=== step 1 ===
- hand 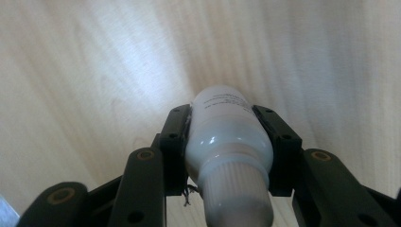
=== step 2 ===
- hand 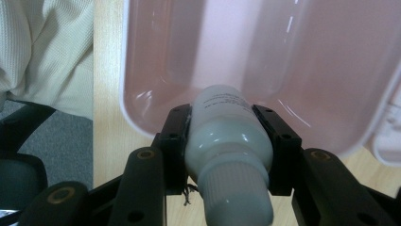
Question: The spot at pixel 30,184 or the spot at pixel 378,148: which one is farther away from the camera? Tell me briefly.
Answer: That's the spot at pixel 30,184.

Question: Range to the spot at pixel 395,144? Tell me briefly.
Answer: Somewhere near 6 inches.

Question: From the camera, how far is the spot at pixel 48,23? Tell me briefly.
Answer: Roughly 10 inches from the viewpoint.

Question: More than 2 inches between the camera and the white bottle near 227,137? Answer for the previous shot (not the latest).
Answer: Yes

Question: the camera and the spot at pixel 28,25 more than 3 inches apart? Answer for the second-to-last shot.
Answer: Yes

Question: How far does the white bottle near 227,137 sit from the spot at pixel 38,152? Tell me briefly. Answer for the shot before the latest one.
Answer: Estimated: 6 inches.

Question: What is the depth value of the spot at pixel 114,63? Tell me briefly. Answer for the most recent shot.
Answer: 9 inches or so.

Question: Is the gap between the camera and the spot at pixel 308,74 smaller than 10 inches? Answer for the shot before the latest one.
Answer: Yes

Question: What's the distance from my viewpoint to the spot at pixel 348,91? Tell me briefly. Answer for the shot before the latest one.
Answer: It's roughly 5 inches from the lens.

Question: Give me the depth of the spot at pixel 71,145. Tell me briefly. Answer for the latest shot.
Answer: That's 36 inches.

